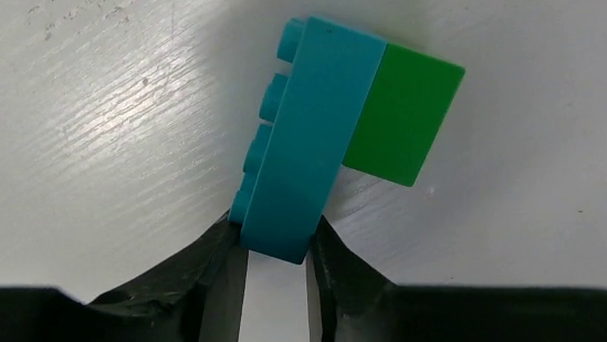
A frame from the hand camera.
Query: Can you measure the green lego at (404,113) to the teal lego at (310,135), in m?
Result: 0.025
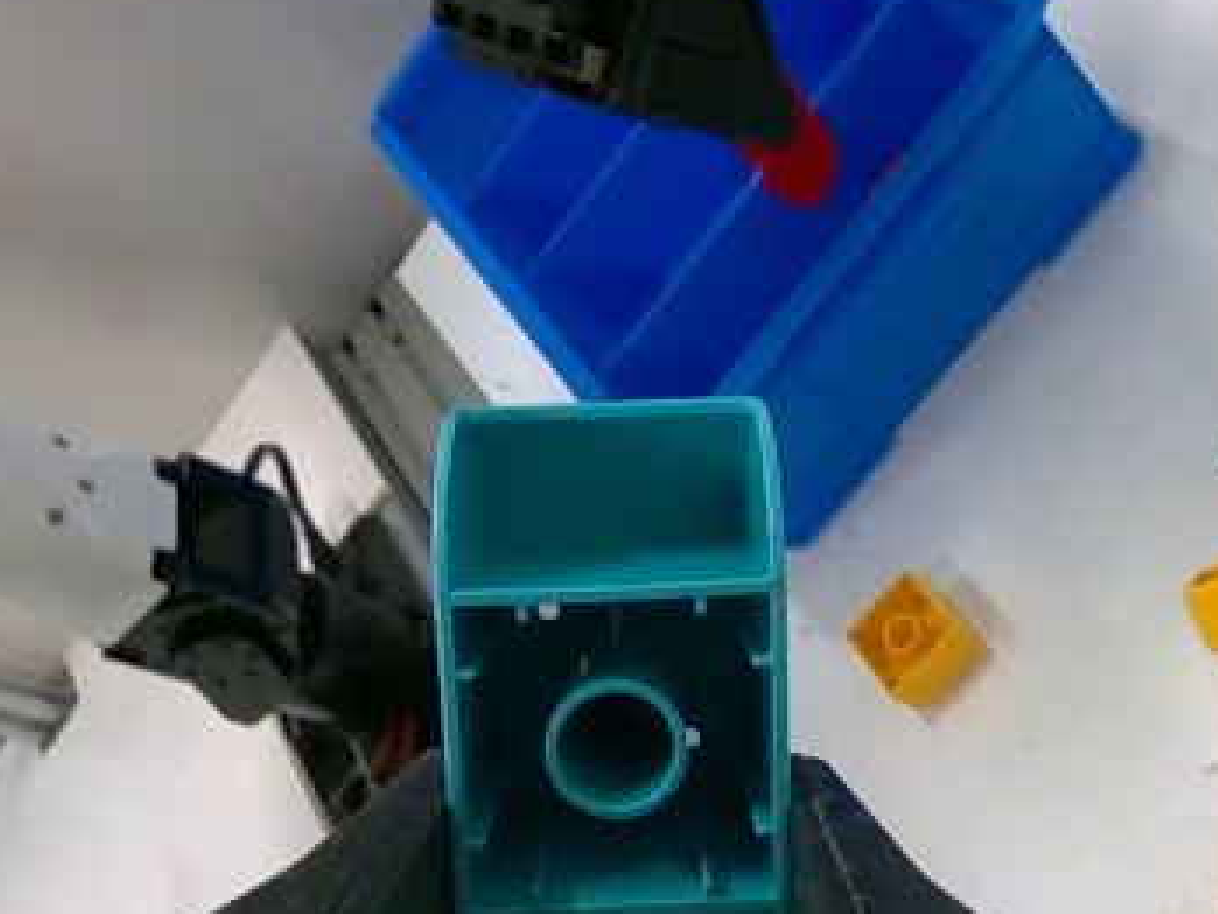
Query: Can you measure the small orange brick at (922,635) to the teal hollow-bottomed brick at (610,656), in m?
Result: 0.326
